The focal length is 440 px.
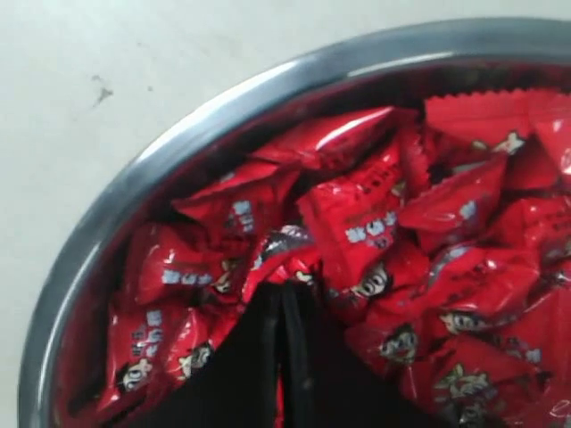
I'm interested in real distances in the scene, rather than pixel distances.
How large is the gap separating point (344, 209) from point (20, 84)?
106 millimetres

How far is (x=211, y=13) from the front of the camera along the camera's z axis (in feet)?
0.417

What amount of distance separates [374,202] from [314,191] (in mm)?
15

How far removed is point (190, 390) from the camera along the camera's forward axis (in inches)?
2.69

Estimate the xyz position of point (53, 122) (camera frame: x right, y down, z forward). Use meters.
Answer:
(-0.072, -0.023, 0.139)

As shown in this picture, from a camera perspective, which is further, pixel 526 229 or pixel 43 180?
pixel 43 180

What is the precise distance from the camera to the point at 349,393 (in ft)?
0.223

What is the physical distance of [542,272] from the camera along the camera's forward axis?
119mm

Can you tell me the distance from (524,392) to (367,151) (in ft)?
0.277

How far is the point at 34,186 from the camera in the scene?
14.4 cm

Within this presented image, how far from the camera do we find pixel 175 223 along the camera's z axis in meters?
0.119

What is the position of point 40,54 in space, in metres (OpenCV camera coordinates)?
(-0.073, -0.042, 0.134)

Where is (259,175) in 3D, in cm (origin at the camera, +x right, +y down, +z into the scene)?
(-0.6, -0.5, 10.4)

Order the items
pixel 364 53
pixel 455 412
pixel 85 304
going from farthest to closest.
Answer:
pixel 455 412 > pixel 85 304 > pixel 364 53

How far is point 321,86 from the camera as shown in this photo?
0.313 feet

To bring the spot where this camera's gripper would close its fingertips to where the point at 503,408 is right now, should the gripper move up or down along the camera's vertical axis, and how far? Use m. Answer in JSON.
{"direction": "down", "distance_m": 0.030}

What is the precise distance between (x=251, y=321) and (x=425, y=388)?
0.065m

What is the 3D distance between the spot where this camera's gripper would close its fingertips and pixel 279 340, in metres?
0.023

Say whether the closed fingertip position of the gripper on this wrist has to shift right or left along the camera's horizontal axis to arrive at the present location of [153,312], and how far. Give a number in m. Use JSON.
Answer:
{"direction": "left", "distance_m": 0.037}

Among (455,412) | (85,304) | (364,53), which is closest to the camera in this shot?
(364,53)

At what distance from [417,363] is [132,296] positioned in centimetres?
8.2

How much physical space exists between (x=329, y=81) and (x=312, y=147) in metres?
0.018

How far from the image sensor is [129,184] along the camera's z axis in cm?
10.1

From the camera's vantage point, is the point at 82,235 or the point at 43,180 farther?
the point at 43,180

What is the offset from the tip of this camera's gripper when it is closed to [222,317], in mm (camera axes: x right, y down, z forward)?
(-18, 4, 11)

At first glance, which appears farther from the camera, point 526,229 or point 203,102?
point 203,102

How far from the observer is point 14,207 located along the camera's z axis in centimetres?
14.6
